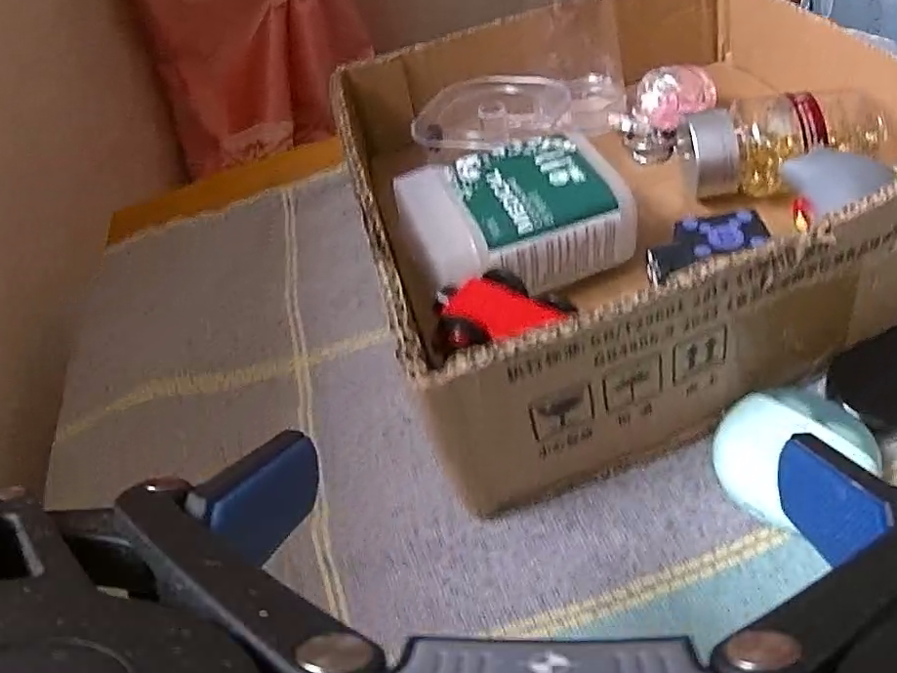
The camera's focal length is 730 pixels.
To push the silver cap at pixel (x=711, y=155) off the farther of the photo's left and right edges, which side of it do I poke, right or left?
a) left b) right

b) right

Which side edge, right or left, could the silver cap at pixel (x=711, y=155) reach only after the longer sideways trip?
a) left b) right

a) left

